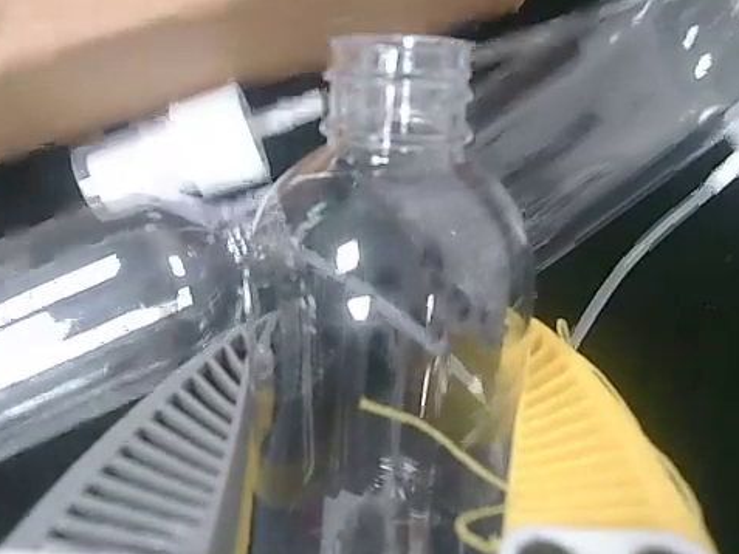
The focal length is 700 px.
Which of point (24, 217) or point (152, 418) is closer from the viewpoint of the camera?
point (152, 418)

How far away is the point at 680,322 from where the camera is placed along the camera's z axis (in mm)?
185

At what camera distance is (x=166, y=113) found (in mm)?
172

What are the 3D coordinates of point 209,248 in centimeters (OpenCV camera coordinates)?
(-3.6, -0.6, 15.7)

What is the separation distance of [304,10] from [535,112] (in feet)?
0.213

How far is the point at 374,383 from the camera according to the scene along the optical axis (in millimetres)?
95

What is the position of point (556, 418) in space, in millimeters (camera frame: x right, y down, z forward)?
(27, 21, 103)

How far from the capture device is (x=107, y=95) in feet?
0.499

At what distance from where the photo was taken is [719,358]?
185 mm

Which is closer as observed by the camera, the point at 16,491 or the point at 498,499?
the point at 498,499

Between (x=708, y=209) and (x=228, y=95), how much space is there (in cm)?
12.9

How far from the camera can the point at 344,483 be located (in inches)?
3.94

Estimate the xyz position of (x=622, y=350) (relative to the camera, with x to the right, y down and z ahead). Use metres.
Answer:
(0.066, 0.019, 0.184)

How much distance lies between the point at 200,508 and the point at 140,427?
0.016 meters

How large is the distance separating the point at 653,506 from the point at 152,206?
123 mm

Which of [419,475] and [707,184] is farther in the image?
[707,184]

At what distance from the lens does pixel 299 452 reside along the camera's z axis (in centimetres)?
10.2

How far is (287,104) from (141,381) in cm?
7.7

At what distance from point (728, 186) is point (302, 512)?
14.8cm

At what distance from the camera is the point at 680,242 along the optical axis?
0.612ft

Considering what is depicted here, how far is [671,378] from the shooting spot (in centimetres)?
18.4
